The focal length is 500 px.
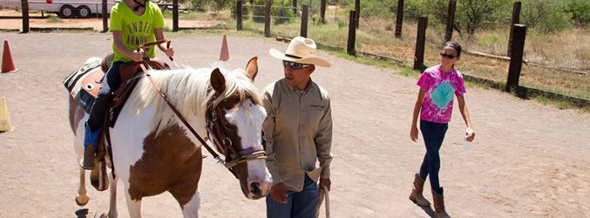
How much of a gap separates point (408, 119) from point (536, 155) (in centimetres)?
226

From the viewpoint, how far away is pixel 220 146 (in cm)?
266

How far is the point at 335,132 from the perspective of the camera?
759 centimetres

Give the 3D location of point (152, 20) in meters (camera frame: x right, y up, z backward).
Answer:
(-1.12, 0.70, -3.92)

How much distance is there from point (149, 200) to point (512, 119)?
22.3ft

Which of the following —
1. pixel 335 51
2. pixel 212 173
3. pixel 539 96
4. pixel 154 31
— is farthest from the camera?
pixel 335 51

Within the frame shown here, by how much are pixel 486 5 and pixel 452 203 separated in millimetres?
18387

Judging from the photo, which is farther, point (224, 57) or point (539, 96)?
point (224, 57)

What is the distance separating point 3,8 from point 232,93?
101 ft

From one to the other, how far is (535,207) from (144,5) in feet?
14.2

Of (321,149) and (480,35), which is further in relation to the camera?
(480,35)

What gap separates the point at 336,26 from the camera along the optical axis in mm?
25006

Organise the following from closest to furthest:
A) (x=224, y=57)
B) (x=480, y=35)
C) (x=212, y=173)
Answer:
(x=212, y=173) < (x=224, y=57) < (x=480, y=35)

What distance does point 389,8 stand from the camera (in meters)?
30.3

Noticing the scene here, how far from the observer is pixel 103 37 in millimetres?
18200

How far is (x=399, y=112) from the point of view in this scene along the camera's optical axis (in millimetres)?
9091

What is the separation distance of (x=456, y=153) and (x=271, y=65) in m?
7.27

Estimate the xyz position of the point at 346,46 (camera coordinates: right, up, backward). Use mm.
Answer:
(1841, 2232, -17833)

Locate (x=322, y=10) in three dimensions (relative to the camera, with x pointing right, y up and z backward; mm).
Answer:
(1597, 5668, -28520)

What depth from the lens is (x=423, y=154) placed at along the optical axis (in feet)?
22.3

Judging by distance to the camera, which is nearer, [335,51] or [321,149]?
[321,149]

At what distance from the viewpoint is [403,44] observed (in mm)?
19183

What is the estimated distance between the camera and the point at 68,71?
38.0 ft
